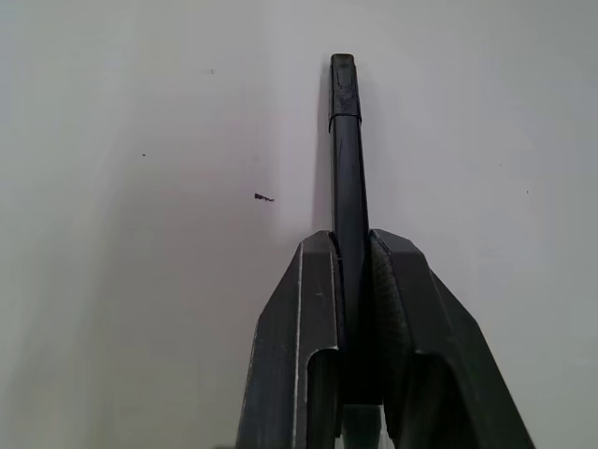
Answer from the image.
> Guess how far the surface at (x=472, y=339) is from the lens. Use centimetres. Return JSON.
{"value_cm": 6.1}
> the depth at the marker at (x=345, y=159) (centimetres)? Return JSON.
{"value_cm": 10.2}
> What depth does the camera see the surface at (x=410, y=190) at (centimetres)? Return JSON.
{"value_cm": 11.9}
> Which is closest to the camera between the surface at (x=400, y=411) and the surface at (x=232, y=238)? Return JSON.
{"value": "surface at (x=400, y=411)"}
